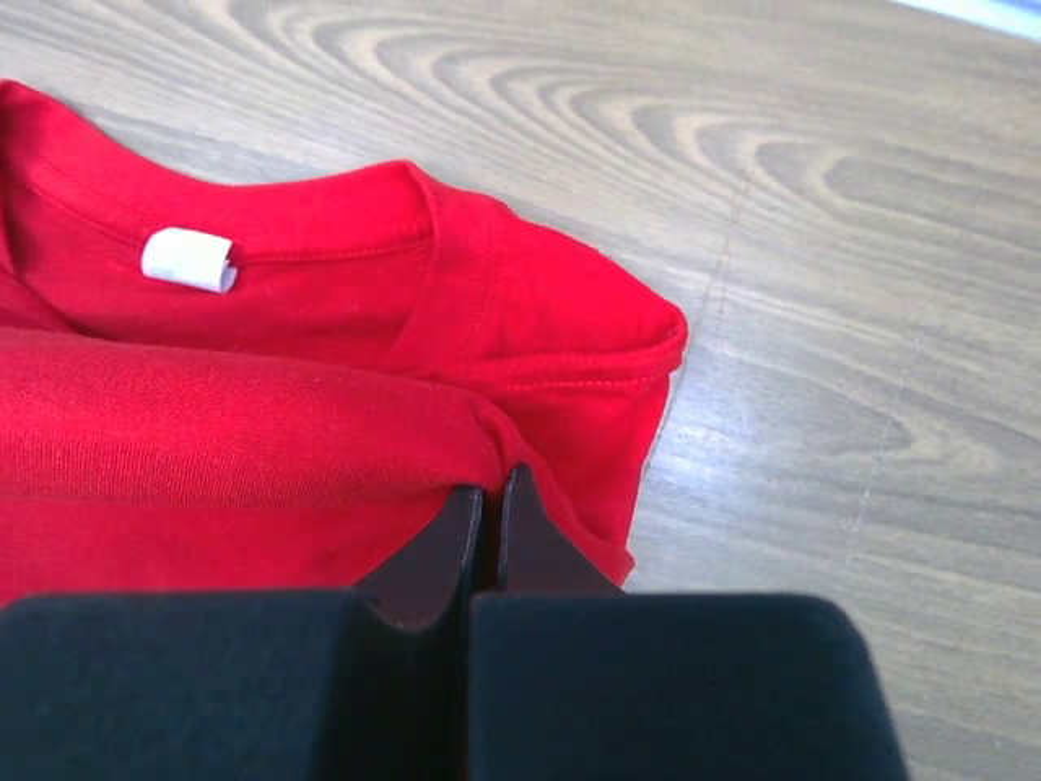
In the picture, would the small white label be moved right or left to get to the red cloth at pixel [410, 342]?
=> Right.
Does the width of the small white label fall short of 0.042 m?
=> Yes.
